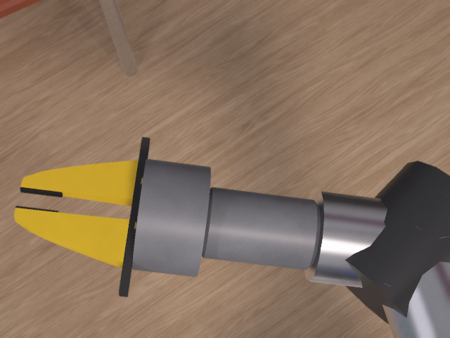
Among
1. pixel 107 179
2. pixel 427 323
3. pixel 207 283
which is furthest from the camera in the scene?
pixel 207 283

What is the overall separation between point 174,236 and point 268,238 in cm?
6.4

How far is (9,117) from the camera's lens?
5.109 ft

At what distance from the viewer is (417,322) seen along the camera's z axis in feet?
1.648

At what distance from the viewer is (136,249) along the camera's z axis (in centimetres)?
50.7

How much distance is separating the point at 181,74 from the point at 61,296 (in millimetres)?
497

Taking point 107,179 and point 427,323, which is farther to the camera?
point 107,179

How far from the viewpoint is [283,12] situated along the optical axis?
5.288 ft

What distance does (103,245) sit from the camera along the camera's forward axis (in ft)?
1.701

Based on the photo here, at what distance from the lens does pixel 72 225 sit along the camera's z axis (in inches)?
20.63

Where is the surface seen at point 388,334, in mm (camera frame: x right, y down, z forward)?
(306, 308, 1454)

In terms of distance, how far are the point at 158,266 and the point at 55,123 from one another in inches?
42.82

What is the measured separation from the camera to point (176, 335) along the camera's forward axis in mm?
1454

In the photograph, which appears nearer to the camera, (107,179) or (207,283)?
(107,179)

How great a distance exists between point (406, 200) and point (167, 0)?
1178 millimetres

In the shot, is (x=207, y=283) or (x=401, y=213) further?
(x=207, y=283)

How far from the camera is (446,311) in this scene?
498 mm

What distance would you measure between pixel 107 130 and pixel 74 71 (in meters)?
0.145

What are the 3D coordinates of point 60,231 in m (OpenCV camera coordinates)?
(-0.111, 0.042, 0.521)

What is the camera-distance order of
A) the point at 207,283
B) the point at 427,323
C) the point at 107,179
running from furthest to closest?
the point at 207,283
the point at 107,179
the point at 427,323

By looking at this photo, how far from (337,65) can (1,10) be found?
720mm

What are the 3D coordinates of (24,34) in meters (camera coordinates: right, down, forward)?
(-0.413, -0.277, 1.601)

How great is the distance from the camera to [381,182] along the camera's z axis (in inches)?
60.02
